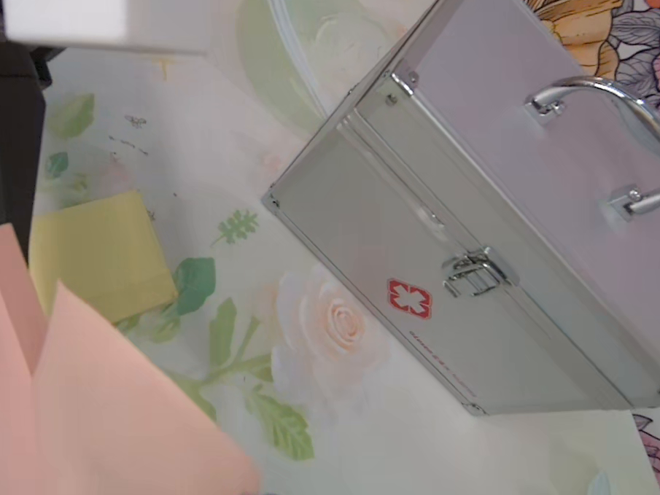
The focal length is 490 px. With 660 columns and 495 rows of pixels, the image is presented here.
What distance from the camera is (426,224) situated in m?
0.328

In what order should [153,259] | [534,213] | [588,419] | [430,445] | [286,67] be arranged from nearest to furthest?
[534,213]
[153,259]
[430,445]
[286,67]
[588,419]

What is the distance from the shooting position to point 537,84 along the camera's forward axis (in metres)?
0.340

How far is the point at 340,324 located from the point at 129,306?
168 mm

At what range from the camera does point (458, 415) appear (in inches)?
17.30

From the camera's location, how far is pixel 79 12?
0.076 meters

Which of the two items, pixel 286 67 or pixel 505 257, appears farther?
pixel 286 67

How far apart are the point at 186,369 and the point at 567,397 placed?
263 mm

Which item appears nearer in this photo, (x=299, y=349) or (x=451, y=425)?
(x=299, y=349)

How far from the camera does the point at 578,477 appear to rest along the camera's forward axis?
19.49 inches

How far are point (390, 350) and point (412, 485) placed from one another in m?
0.095

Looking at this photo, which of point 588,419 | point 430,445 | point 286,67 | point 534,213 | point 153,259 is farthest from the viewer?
point 588,419

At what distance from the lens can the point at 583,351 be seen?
33.5 cm

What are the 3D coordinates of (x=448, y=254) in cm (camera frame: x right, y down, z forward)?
(7.4, 0.4, 33.4)

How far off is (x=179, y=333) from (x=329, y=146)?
154 millimetres

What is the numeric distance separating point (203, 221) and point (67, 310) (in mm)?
251

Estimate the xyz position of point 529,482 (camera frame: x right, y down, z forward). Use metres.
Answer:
(0.167, 0.190, 0.461)

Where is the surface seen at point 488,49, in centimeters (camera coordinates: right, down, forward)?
(9.5, -11.5, 32.0)

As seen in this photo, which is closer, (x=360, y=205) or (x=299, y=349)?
(x=360, y=205)

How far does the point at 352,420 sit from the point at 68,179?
26.3 centimetres

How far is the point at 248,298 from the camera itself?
1.177 ft

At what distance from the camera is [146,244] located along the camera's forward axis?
1.058 ft

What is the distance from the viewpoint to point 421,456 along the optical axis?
0.406 metres
